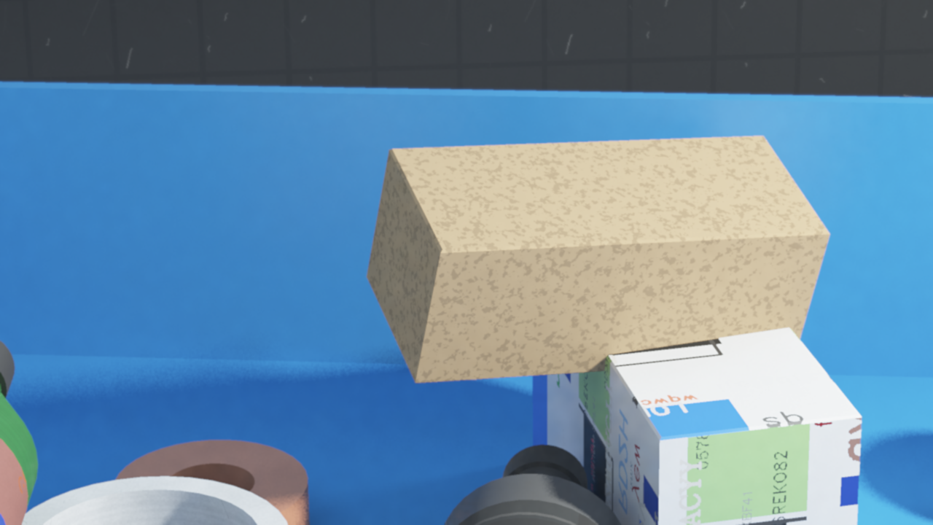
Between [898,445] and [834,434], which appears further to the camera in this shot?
[898,445]

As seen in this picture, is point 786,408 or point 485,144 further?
point 485,144

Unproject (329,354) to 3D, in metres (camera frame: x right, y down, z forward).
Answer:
(-0.056, 0.037, 1.186)

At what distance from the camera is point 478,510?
3.083 feet

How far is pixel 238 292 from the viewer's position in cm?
117.9

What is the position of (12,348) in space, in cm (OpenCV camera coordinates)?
(-18.8, 3.5, 119.8)

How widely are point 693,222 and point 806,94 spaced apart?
62.8cm

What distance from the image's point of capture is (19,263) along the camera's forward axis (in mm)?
1182

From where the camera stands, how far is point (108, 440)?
44.28 inches

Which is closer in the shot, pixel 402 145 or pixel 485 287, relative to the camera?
pixel 485 287

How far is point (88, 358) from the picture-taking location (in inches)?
47.01

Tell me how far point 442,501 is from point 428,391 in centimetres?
9.4

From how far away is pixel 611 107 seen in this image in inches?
44.61

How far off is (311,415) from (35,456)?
0.22 metres

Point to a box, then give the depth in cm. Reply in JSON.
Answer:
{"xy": [587, 251], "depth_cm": 94.6}

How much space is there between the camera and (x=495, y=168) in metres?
0.97

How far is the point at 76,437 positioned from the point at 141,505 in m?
0.15

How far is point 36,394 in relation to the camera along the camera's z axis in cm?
116.3
